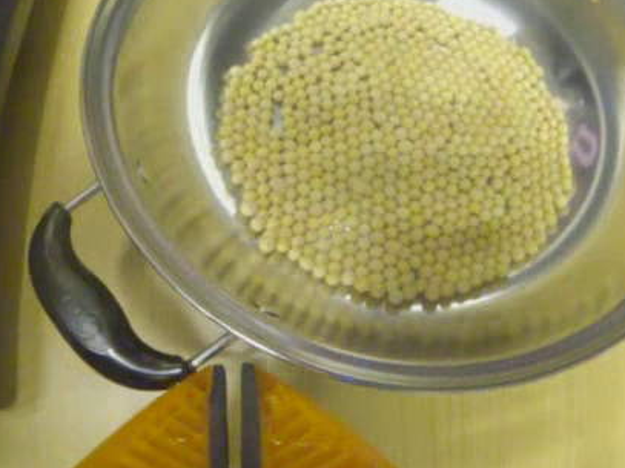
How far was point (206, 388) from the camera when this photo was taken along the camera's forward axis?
0.131 metres

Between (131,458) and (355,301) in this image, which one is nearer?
(131,458)

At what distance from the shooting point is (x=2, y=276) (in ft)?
0.701

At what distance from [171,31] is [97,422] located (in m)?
0.213

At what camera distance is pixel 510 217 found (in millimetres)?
218

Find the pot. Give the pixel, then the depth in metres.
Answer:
(401,126), 0.230 metres

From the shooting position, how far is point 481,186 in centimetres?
22.3

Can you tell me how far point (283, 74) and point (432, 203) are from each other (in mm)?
103

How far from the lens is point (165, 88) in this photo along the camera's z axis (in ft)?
0.685

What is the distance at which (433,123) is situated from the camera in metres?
0.231

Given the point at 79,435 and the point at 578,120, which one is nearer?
the point at 79,435

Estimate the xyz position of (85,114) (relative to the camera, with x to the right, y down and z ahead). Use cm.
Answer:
(-8.4, -4.9, 16.4)

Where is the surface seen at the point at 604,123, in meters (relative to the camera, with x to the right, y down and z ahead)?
(0.154, -0.058, 0.218)

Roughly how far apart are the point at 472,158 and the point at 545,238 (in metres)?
0.056

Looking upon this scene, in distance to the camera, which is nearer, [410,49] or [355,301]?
[355,301]

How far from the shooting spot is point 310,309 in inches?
7.76

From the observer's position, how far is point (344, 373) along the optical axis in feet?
0.473
